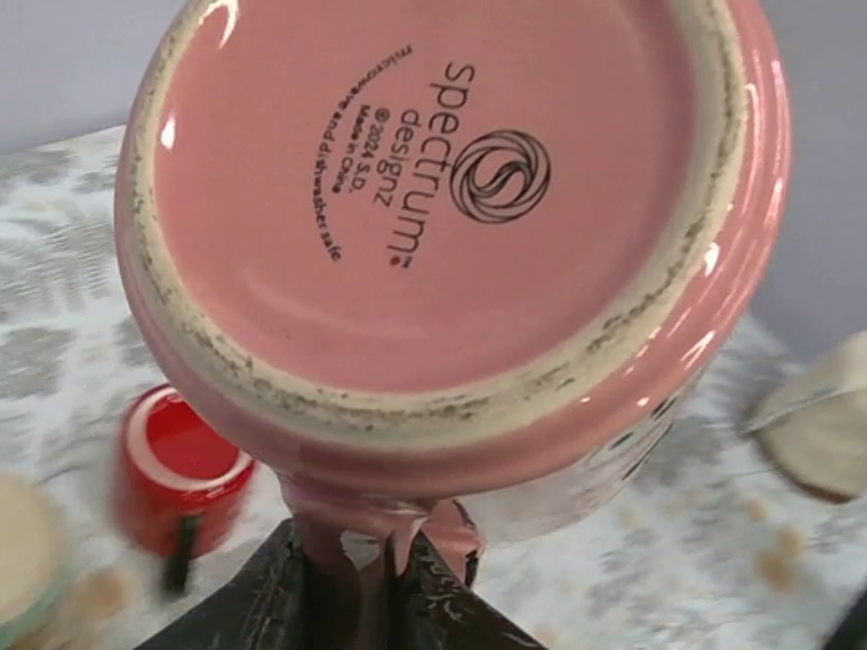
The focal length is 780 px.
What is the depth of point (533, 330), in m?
0.087
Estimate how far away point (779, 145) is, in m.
0.085
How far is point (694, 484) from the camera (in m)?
0.672
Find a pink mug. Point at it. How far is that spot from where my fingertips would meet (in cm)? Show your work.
Where the fingertips would meet: at (350, 537), depth ~ 14.9 cm
Pink mug: at (451, 185), depth ~ 9.5 cm
Ahead = object depth - fingertip depth = 9.5 - 14.9 = -5.4 cm
Right of the fingertips ~ 1.3 cm
Down from the fingertips ~ -5.0 cm
Total distance = sqrt(ahead**2 + right**2 + down**2) = sqrt((-5.4)**2 + 1.3**2 + (-5.0)**2) = 7.5 cm
